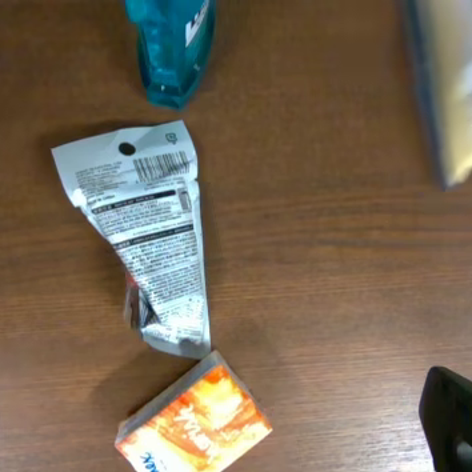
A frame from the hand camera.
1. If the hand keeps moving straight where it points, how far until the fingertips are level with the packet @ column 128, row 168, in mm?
162
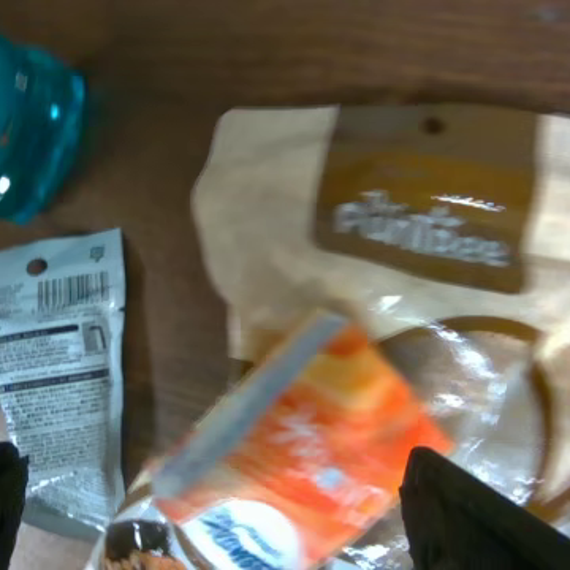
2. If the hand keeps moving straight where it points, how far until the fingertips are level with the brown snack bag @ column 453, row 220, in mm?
87
